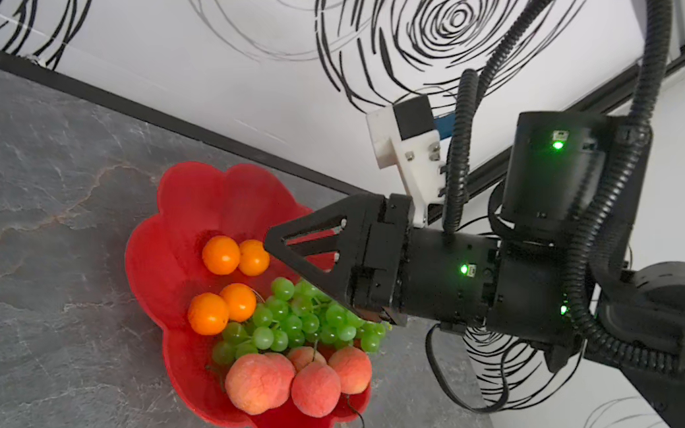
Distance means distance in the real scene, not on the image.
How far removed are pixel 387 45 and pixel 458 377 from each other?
43.8 centimetres

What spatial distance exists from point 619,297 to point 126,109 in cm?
44.3

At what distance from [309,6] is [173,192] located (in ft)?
0.728

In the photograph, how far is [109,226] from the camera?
1.159 feet

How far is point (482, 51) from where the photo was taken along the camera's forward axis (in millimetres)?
579

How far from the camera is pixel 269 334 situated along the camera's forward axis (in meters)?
0.364

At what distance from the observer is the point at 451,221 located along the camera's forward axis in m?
0.268

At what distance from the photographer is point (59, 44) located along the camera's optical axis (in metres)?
0.408

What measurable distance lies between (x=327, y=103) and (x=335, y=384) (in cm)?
33.4

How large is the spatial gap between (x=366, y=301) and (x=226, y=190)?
0.660 feet

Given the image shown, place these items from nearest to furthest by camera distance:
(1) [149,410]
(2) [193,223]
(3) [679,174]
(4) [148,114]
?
(1) [149,410]
(2) [193,223]
(4) [148,114]
(3) [679,174]

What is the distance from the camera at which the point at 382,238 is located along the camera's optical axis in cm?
26.4

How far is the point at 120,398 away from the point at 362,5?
0.403 metres

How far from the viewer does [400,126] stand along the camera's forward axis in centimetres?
32.5

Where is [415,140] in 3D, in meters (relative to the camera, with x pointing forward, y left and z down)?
(0.318, -0.050, -0.044)

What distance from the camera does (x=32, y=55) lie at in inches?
15.93

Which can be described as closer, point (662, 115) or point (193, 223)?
point (193, 223)

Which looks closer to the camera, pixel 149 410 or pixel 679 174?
pixel 149 410

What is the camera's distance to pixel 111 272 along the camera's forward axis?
0.334m

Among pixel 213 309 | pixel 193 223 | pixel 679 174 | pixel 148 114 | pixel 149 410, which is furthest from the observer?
pixel 679 174

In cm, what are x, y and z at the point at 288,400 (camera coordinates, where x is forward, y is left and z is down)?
(36.3, 4.7, 15.2)

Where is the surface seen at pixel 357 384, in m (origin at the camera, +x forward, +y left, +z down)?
(0.379, -0.013, 0.145)
